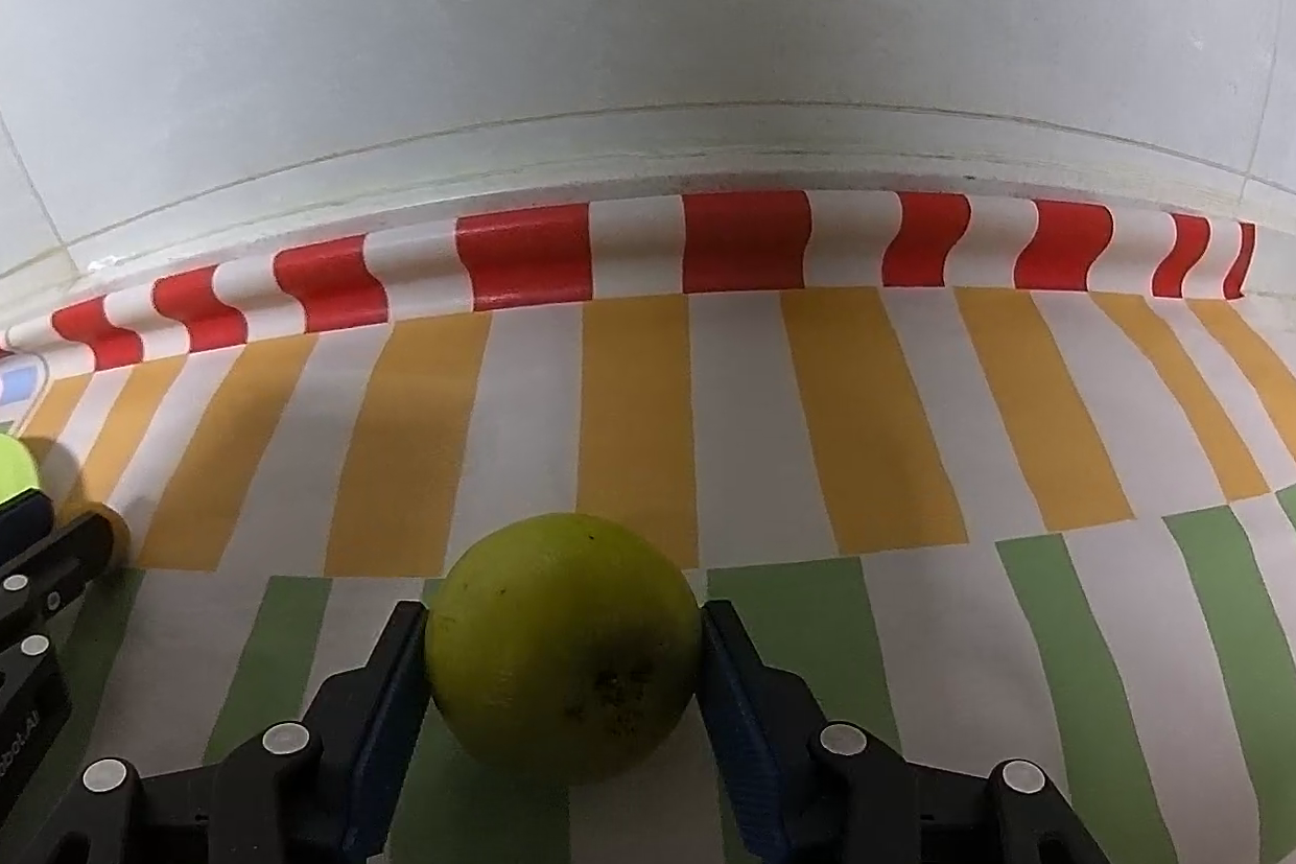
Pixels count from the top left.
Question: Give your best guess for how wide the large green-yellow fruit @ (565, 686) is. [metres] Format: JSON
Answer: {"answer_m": 0.047}

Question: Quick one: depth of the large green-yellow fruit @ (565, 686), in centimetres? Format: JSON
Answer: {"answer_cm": 9.3}

